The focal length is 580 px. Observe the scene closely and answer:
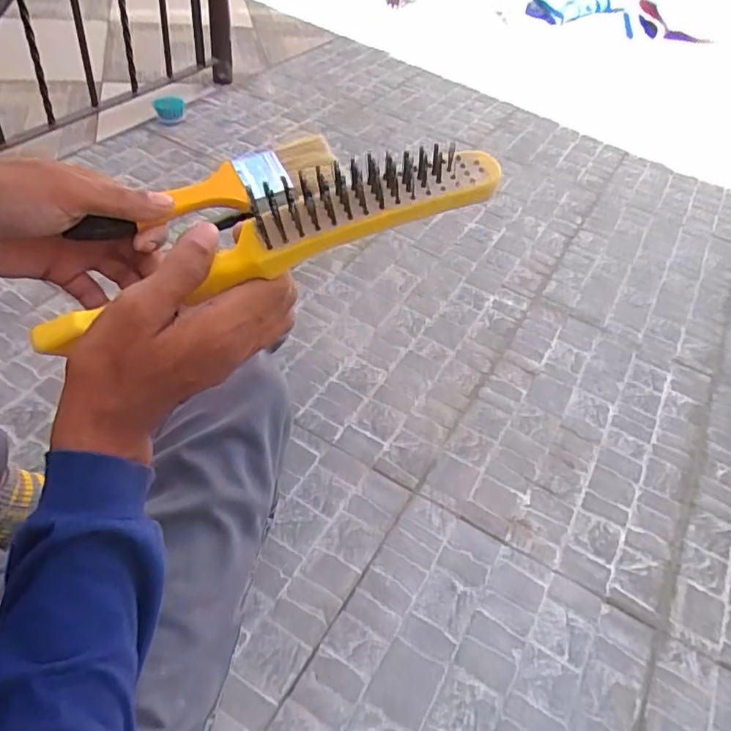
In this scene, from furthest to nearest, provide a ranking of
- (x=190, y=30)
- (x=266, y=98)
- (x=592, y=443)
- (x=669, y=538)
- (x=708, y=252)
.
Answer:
(x=190, y=30) > (x=266, y=98) > (x=708, y=252) > (x=592, y=443) > (x=669, y=538)

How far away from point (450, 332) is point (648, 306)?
36.5 centimetres

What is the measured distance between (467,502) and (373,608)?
177mm

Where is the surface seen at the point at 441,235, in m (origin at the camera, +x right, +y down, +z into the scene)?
(0.138, -0.236, 1.062)

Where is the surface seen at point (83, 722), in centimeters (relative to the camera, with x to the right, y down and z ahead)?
(-12.9, 16.4, 26.9)

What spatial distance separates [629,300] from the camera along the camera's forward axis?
1001 millimetres

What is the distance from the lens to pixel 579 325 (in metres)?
0.947

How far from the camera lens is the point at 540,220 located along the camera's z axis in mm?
1139

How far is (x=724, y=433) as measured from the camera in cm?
81.1

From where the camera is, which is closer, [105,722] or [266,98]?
[105,722]

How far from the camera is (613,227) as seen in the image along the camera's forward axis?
1.143m

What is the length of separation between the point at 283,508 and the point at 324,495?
5.0 centimetres

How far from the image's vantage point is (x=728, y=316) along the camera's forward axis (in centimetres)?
99.4

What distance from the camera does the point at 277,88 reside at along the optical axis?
4.834 ft

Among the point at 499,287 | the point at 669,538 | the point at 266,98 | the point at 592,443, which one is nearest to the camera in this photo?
the point at 669,538

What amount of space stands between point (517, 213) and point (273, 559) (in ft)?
2.716

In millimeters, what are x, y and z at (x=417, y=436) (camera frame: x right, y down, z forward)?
(69, 93, 769)

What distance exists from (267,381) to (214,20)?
1612 millimetres

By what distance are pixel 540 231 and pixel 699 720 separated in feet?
2.671

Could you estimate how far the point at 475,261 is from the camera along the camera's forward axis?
102.7cm

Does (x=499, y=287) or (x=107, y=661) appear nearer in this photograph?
(x=107, y=661)

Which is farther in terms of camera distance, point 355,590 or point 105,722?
point 355,590

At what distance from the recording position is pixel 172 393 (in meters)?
0.304
